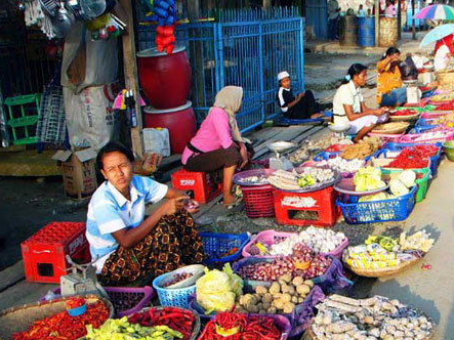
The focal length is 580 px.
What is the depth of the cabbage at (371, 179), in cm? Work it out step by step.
Endpoints: (353, 183), (386, 183)
True size ≈ 29.9 cm
Apparent size = 386 - 353 = 33 px
Depth = focal length · true size / apparent size = 580 · 29.9 / 33 = 525.5 cm
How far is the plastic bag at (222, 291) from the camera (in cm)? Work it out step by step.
Endpoints: (226, 263), (226, 311)
True size ≈ 28.5 cm
Apparent size = 311 - 263 = 48 px
Depth = focal length · true size / apparent size = 580 · 28.5 / 48 = 344.4 cm
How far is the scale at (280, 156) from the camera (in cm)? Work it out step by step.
Endpoints: (281, 140), (281, 170)
True size ≈ 30.9 cm
Apparent size = 170 - 140 = 30 px
Depth = focal length · true size / apparent size = 580 · 30.9 / 30 = 597.4 cm
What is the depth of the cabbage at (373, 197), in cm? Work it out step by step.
Endpoints: (358, 200), (389, 195)
True size ≈ 28.5 cm
Apparent size = √((389 - 358)² + (200 - 195)²) = 31 px
Depth = focal length · true size / apparent size = 580 · 28.5 / 31 = 533.2 cm
